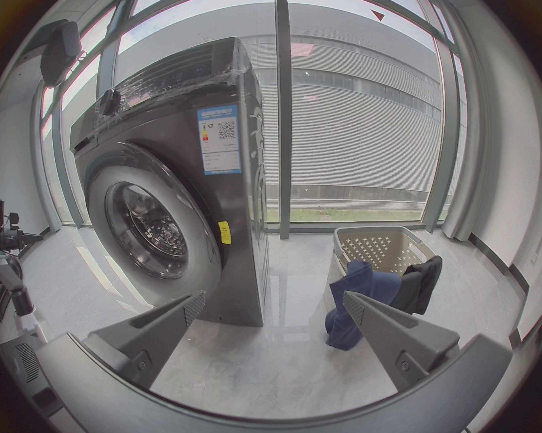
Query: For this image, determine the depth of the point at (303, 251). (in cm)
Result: Somewhere near 96.3 cm.
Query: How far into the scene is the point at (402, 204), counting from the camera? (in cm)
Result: 109.7 cm.
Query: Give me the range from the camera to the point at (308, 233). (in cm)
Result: About 113.9 cm.
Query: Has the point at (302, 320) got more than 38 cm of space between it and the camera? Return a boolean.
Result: True
